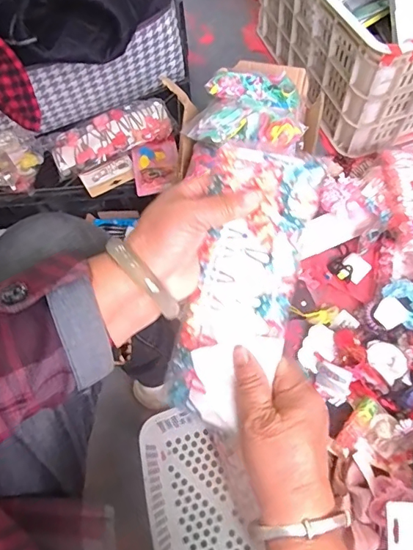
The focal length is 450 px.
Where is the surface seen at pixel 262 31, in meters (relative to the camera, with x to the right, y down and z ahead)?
(0.149, -0.638, 1.091)

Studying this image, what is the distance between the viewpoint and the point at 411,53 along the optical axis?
695mm

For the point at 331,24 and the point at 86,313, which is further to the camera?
the point at 331,24

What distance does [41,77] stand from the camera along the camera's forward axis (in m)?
0.65

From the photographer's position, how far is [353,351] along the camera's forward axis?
788mm

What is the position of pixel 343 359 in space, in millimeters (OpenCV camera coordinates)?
(228, 134, 802)

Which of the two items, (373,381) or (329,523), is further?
(373,381)

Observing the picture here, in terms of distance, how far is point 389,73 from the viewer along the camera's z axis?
0.74 m

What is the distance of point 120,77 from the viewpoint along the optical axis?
2.370ft

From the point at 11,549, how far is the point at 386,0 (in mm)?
941

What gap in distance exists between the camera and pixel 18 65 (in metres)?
0.57

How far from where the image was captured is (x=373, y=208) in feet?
2.77

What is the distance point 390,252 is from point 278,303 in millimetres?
608

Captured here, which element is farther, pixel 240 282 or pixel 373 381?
pixel 373 381

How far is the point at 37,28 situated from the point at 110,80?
171mm

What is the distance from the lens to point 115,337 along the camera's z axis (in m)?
0.35

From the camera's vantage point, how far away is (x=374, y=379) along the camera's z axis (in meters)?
0.80

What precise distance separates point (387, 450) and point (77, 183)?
0.65 m

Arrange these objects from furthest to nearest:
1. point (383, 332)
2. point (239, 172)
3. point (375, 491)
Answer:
point (383, 332) > point (375, 491) > point (239, 172)

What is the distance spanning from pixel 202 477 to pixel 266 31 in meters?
0.99

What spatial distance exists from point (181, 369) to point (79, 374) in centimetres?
9.5

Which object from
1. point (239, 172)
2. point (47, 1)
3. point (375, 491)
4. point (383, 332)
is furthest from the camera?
point (383, 332)

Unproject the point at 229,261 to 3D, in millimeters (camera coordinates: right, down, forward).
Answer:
(18, -12, 358)
